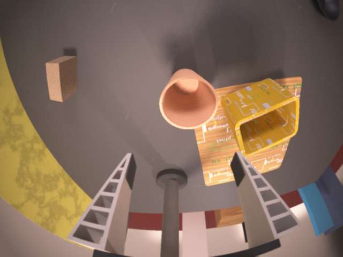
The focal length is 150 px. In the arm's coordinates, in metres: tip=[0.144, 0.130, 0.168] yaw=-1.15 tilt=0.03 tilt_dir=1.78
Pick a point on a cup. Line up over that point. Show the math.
Cup: at (188, 100)
Where the gripper would land: (180, 87)
Offset right in the image ≈ 0.014 m
Offset up in the image ≈ -0.017 m
Image right, in the arm's axes = (cos(yaw), sin(yaw)) = (cos(-1.15), sin(-1.15)) = (0.408, -0.913)
Image up, in the arm's axes = (-sin(yaw), cos(yaw)) = (0.913, 0.408)
Move = offset right × image right + offset up × image up = 0.014 × (0.408, -0.913) + (-0.017) × (0.913, 0.408) = (-0.010, -0.020) m
New position = tip + move = (0.144, 0.130) + (-0.010, -0.020) = (0.134, 0.110) m
Distance to move = √((-0.010)² + (-0.020)²) = 0.022 m
Lined up before moving (within 0.02 m)? 0.022 ≥ 0.02, so no
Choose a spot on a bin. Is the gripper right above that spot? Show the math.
Bin: at (265, 124)
Where the gripper would land: (180, 87)
Offset right in the image ≈ 0.177 m
Offset up in the image ≈ -0.056 m
Image right, in the arm's axes = (cos(yaw), sin(yaw)) = (cos(-1.15), sin(-1.15)) = (0.408, -0.913)
Image up, in the arm's axes = (-sin(yaw), cos(yaw)) = (0.913, 0.408)
Move = offset right × image right + offset up × image up = 0.177 × (0.408, -0.913) + (-0.056) × (0.913, 0.408) = (0.021, -0.184) m
New position = tip + move = (0.144, 0.130) + (0.021, -0.184) = (0.165, -0.054) m
Distance to move = √(0.021² + (-0.184)²) = 0.185 m
Lined up (within 0.02 m)? 0.185 ≥ 0.02, so no
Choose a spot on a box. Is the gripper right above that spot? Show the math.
Box: at (62, 78)
Where the gripper would land: (180, 87)
Offset right in the image ≈ -0.198 m
Offset up in the image ≈ 0.047 m
Image right, in the arm's axes = (cos(yaw), sin(yaw)) = (cos(-1.15), sin(-1.15)) = (0.408, -0.913)
Image up, in the arm's axes = (-sin(yaw), cos(yaw)) = (0.913, 0.408)
Move = offset right × image right + offset up × image up = -0.198 × (0.408, -0.913) + 0.047 × (0.913, 0.408) = (-0.038, 0.200) m
New position = tip + move = (0.144, 0.130) + (-0.038, 0.200) = (0.106, 0.330) m
Distance to move = √((-0.038)² + 0.200²) = 0.204 m
Lined up (within 0.02 m)? 0.204 ≥ 0.02, so no
